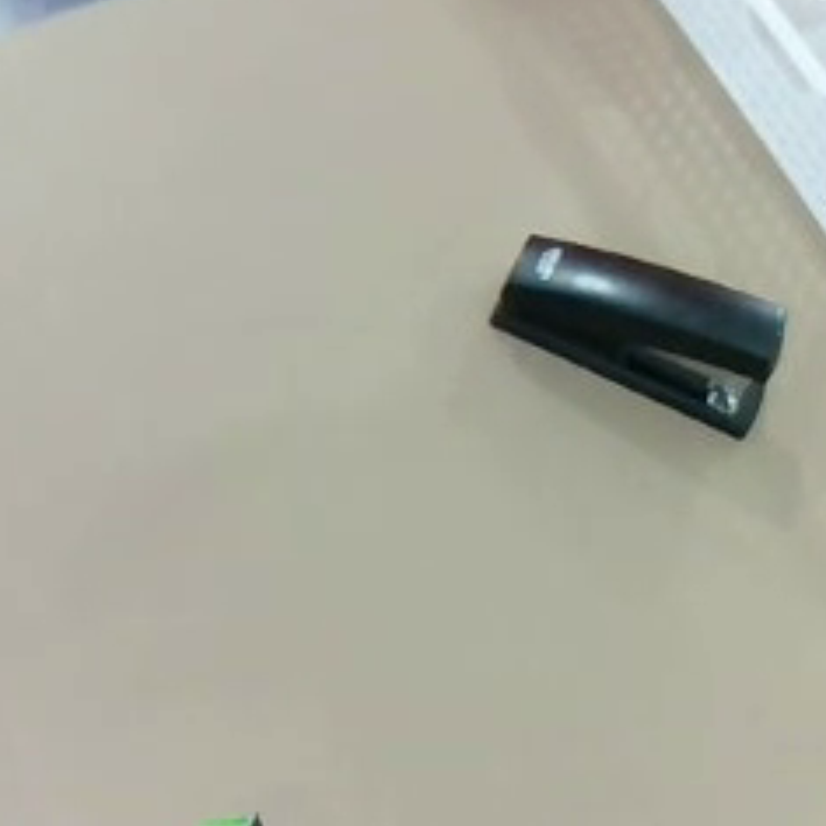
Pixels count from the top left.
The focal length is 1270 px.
Input: What's the span of the black stapler located at (684, 341) along its longest direction (metres)? No need to be exact. Format: JSON
Output: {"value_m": 0.11}
Input: Work out how far the black stapler located at (684, 341) is from the camera's viewpoint. Answer in metres. No need to be exact. Format: JSON
Output: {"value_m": 0.50}
